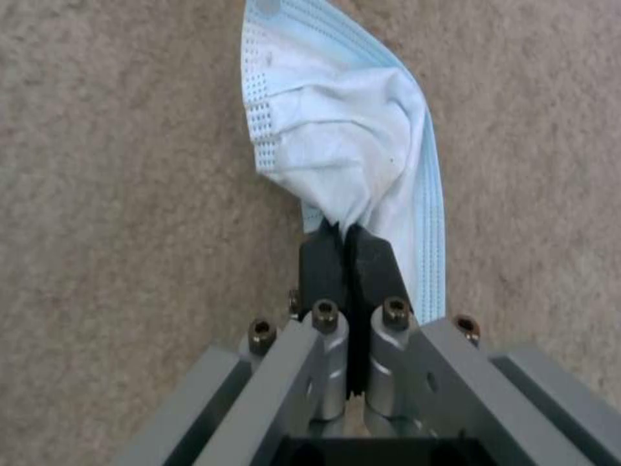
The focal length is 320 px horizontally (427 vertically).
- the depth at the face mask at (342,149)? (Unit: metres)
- Roughly 0.131 metres from the viewpoint.
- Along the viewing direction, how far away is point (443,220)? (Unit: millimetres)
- Looks like 140 millimetres.
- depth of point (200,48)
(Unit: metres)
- It's about 0.129 metres away.
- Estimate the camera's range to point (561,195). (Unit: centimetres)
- Estimated at 17.0 centimetres.
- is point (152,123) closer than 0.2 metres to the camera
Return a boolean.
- true
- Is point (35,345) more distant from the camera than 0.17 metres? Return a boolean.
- false
